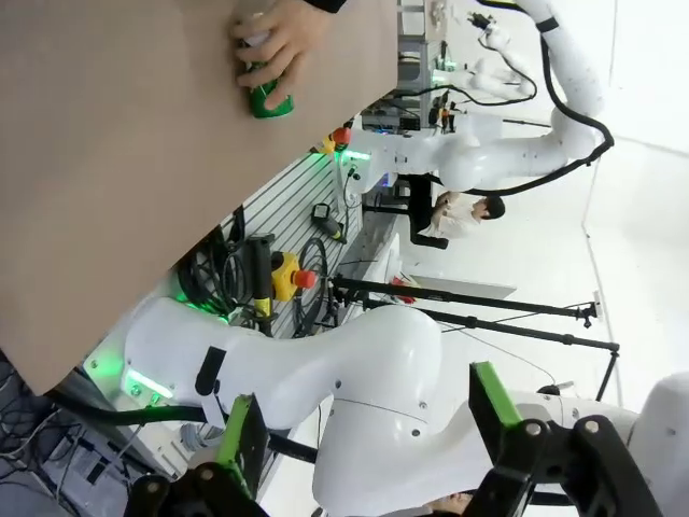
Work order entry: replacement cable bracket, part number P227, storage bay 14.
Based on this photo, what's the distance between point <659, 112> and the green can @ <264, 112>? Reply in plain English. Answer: Straight line: 439.0 centimetres.
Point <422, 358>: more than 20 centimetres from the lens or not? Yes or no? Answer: Yes
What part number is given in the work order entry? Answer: The part number given is P227.
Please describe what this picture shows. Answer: The picture, turned on its side, shows a hand holding a green object on a brown tabletop beside white robot arms with green lights, while a person sits in the background and black and green gripper fingers appear at the edge.
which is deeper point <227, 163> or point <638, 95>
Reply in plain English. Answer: That's point <638, 95>.
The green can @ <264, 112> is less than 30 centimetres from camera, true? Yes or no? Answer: No
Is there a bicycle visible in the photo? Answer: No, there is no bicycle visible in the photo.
